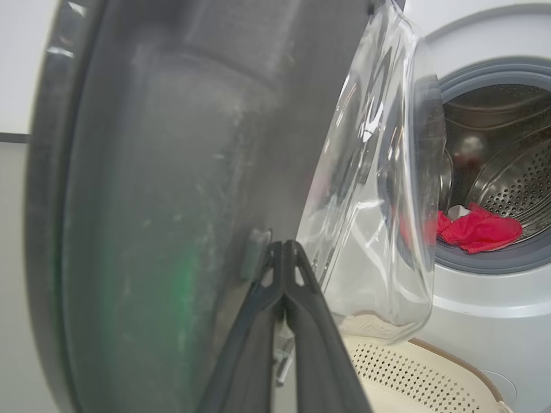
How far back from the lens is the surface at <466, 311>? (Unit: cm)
49.0 cm.

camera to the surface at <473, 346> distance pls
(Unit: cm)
49.2 cm.

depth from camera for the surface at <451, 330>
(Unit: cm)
51.0 cm.

